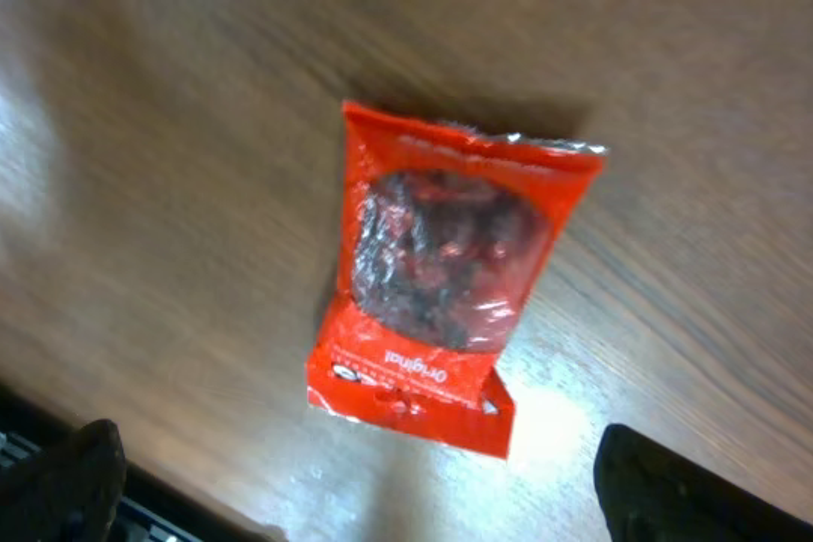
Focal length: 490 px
The red snack bag seen at x=462, y=196 right of the gripper?
[a] No
[b] Yes
b
Would the gripper still be short of the red snack bag seen at x=462, y=196 after advancing 22 centimetres in the direction it points?
[a] Yes
[b] No
b
